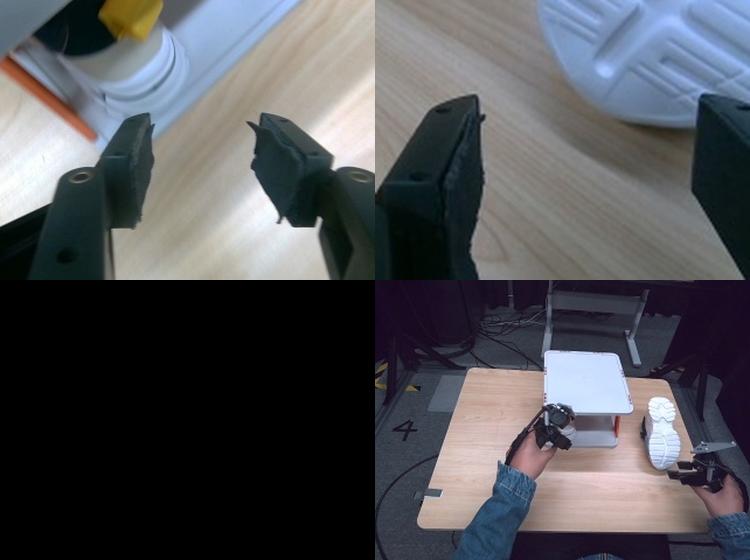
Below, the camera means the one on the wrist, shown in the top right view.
[request] closer one? the spot at pixel column 490, row 157 / the spot at pixel column 668, row 63
Use a full sentence.
[reply] Of the spot at pixel column 490, row 157 and the spot at pixel column 668, row 63, nearest the camera position is the spot at pixel column 668, row 63.
[request] What distance separates the spot at pixel column 519, row 236 from the camera in meters? Use a full sentence.
[reply] The distance between the lens and the spot at pixel column 519, row 236 is 0.163 metres.
[request] The spot at pixel column 668, row 63 and the spot at pixel column 719, row 3: distance in meters? Use a full sentence.
[reply] The spot at pixel column 719, row 3 lies at a distance from the spot at pixel column 668, row 63 of about 0.021 metres.
[request] Which of the spot at pixel column 719, row 3 and the spot at pixel column 488, row 93 is the camera farther from? Use a full sentence.
[reply] As for the spot at pixel column 719, row 3 and the spot at pixel column 488, row 93, the farther away is the spot at pixel column 488, row 93.
[request] Taking depth into account, what's the distance between the spot at pixel column 522, row 104 and the spot at pixel column 488, row 93 in meters? Use a full sentence.
[reply] The real-world distance between the spot at pixel column 522, row 104 and the spot at pixel column 488, row 93 is approximately 0.013 metres.
